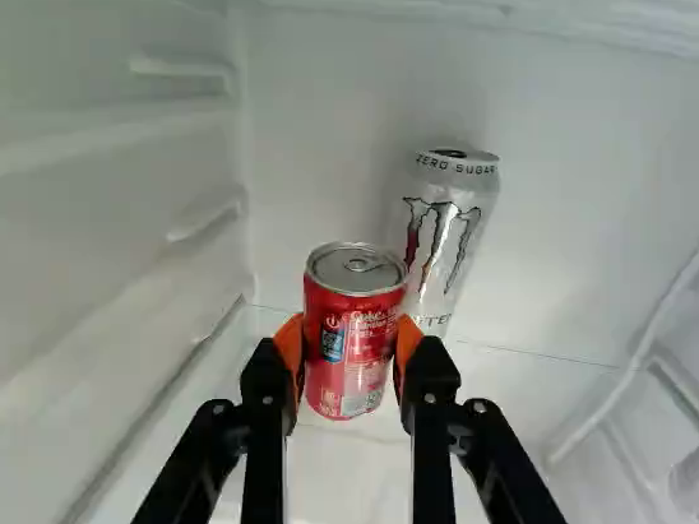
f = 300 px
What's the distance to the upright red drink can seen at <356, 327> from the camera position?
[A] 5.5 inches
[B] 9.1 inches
A
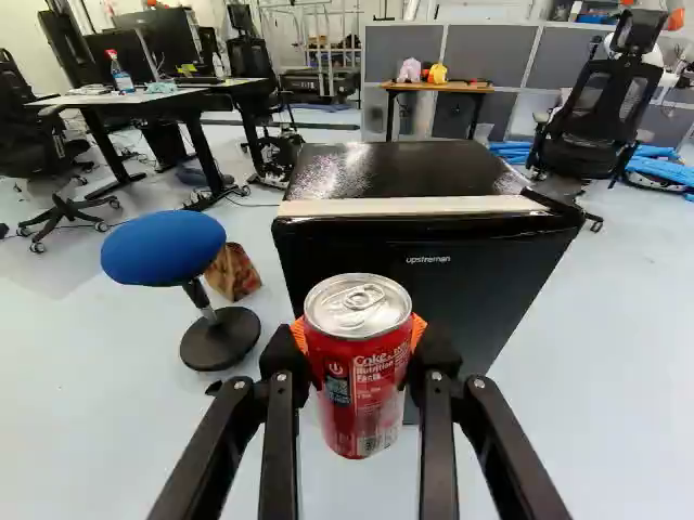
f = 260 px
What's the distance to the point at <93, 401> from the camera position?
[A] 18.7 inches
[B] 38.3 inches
B
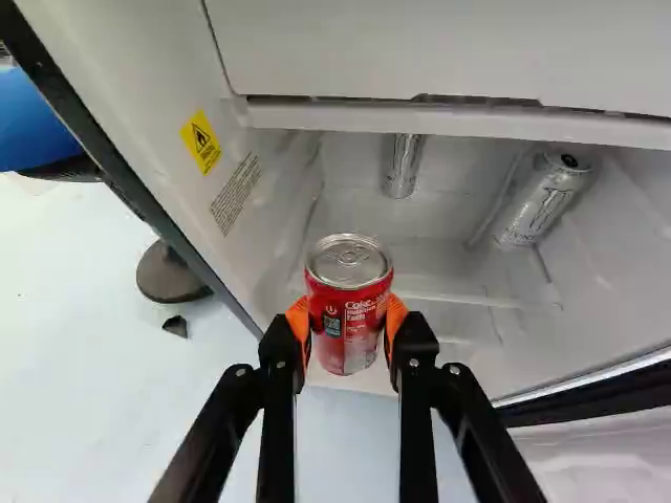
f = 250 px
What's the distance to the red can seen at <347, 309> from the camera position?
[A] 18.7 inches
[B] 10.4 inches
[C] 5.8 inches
C
